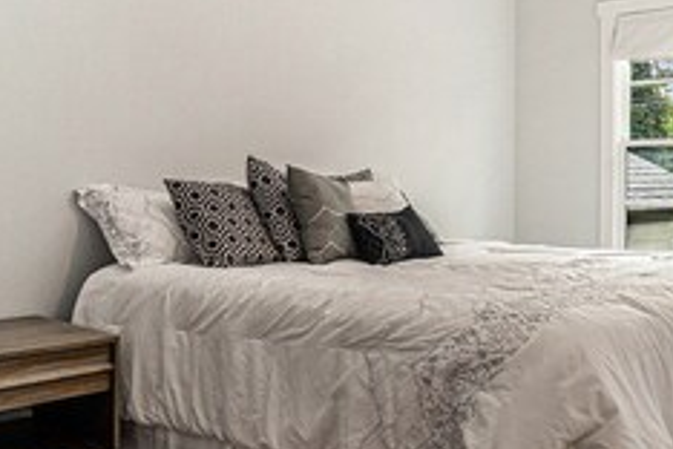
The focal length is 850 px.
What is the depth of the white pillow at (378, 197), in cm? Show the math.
Edge pixels: (351, 200), (405, 193)
Actual size: about 24.7 cm
Size in pixels = sqrt((405 - 351)^2 + (200 - 193)^2) = 54 px
Distance = focal length * actual size / size in pixels = 850 * 24.7 / 54 = 388.8 cm
